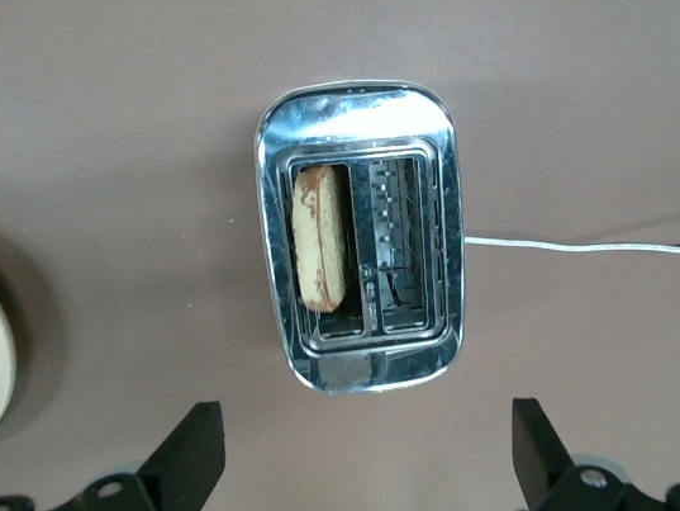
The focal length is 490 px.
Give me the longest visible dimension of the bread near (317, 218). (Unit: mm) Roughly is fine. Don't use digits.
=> One hundred three millimetres.
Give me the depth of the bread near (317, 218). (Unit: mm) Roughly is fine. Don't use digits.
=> Three hundred forty-three millimetres.
